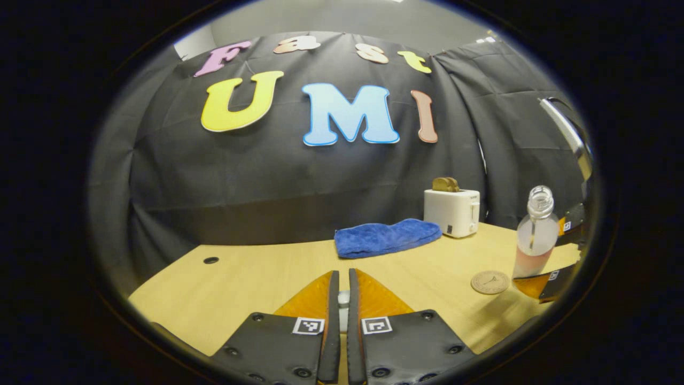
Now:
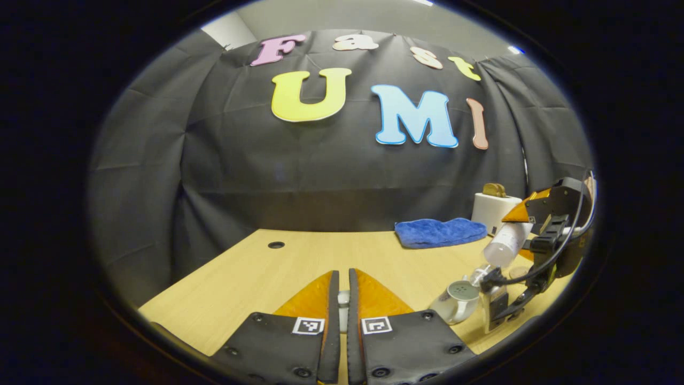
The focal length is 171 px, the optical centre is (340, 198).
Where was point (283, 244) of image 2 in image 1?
[218, 259]
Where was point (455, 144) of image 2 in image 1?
[396, 139]
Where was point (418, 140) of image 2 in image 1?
[351, 138]
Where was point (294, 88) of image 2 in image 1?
[224, 96]
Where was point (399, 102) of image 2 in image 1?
[331, 100]
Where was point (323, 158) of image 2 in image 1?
[249, 166]
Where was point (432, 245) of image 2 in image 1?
[373, 253]
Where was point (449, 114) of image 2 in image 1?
[389, 108]
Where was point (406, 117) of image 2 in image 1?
[338, 115]
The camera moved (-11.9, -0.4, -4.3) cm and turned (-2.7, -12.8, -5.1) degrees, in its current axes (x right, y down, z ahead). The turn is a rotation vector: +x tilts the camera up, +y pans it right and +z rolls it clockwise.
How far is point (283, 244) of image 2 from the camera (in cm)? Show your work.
Match in image 1: (218, 259)
Lens distortion: too large to triangulate
Depth by eye ≈ 55.6 cm
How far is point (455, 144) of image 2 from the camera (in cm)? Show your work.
Match in image 1: (396, 139)
Lens distortion: too large to triangulate
Depth by eye ≈ 60.3 cm
